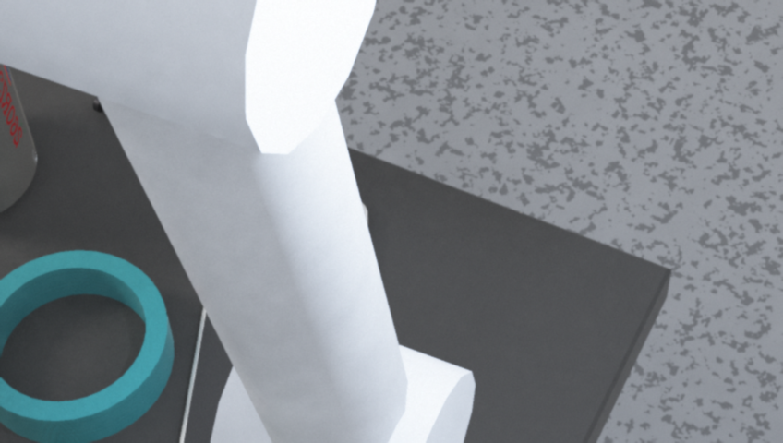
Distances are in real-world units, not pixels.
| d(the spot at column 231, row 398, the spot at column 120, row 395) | 230 mm |
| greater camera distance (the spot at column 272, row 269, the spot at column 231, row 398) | the spot at column 231, row 398 |
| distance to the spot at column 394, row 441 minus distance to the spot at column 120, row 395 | -232 mm |
